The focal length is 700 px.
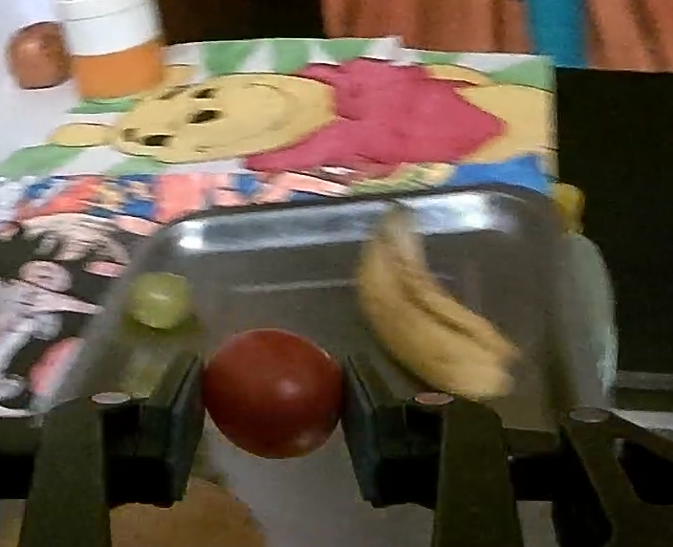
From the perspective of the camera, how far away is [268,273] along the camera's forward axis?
0.342 metres

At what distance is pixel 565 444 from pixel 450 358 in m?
0.155

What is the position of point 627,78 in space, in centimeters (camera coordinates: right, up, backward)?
(34.5, 21.8, -76.8)

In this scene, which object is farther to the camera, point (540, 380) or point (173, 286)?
point (173, 286)

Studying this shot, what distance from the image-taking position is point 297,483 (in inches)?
9.46

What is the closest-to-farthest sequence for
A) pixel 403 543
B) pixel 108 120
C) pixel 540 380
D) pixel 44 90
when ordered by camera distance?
pixel 403 543, pixel 540 380, pixel 108 120, pixel 44 90

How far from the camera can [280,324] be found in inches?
12.25

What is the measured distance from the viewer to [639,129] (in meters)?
0.802

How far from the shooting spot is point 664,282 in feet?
3.014

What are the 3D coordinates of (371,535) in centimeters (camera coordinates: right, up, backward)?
(1.2, -8.4, -21.9)

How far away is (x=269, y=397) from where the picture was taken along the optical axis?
0.414 ft

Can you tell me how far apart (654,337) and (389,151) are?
71.7 cm

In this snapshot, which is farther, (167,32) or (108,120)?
(167,32)

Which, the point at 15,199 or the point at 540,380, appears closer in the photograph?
the point at 540,380

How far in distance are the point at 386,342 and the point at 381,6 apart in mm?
617

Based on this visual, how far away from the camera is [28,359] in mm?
309

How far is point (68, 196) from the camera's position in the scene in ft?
1.369

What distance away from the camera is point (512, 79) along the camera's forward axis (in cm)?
52.3

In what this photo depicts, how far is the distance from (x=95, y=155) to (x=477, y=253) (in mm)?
293

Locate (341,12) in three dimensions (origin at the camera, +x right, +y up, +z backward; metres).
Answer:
(0.009, 0.306, -0.809)

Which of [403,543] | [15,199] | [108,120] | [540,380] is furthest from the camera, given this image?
[108,120]

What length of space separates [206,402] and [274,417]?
0.013 metres

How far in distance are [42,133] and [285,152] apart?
221 mm
